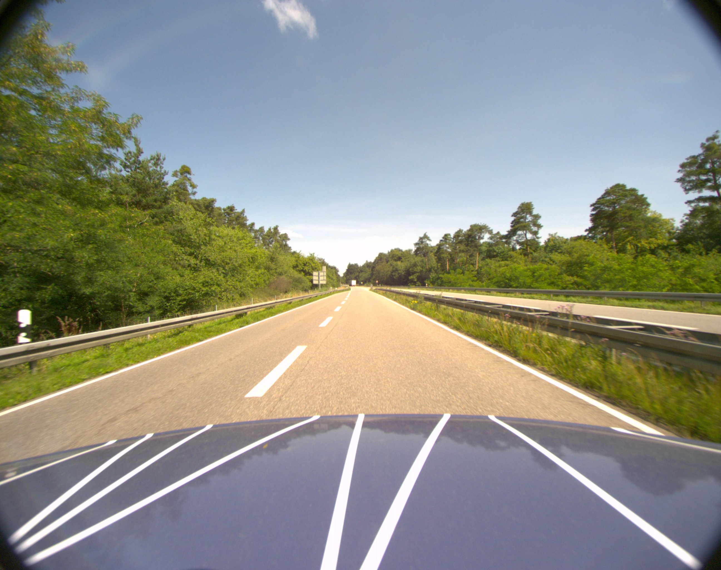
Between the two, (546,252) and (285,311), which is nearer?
(285,311)

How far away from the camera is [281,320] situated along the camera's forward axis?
12.8 meters

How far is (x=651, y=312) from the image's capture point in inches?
443

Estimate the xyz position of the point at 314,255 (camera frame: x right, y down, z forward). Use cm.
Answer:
(-1012, -685, 5421)

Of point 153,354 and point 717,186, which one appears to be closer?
point 153,354

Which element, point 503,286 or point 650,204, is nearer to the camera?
point 503,286

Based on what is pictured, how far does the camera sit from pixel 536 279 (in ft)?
81.7

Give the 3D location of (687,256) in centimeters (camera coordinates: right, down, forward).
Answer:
(4253, -412, 3310)

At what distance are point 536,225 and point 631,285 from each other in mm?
36552

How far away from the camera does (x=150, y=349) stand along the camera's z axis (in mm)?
6761

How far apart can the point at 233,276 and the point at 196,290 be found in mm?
10691

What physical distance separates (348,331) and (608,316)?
10957 millimetres

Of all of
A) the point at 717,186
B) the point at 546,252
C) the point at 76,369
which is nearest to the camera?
the point at 76,369

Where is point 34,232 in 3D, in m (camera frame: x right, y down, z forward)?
(-8.96, -1.51, 6.93)

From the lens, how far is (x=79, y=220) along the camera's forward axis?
765cm

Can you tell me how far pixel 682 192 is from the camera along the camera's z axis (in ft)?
95.6

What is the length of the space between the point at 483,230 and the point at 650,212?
30076 millimetres

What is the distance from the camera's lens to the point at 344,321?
11.7 m

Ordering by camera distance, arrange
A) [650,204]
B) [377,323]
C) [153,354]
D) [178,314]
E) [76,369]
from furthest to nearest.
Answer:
[650,204], [178,314], [377,323], [153,354], [76,369]

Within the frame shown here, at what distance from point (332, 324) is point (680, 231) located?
6225cm

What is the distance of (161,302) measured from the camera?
1598cm

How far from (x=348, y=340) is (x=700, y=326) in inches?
433

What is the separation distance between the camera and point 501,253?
231 ft
